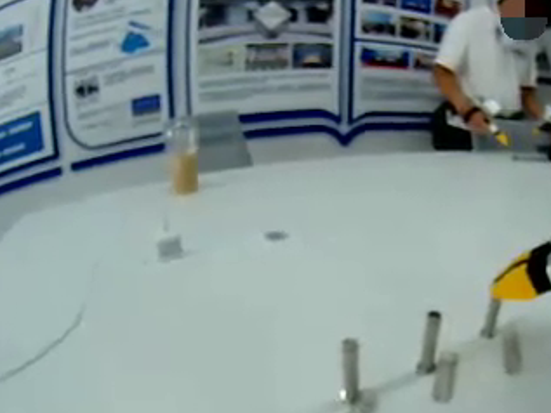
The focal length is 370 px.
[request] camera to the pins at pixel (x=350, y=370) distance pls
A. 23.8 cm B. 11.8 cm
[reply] A
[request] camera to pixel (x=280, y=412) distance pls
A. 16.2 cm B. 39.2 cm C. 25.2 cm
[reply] C
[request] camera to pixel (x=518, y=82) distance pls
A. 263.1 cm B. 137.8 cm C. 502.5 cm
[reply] B
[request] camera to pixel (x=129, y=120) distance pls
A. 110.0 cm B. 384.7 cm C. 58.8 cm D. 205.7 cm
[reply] D
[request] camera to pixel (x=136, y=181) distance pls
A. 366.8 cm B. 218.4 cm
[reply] B
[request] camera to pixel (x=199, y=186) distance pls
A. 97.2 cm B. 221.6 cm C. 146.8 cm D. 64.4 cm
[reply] A
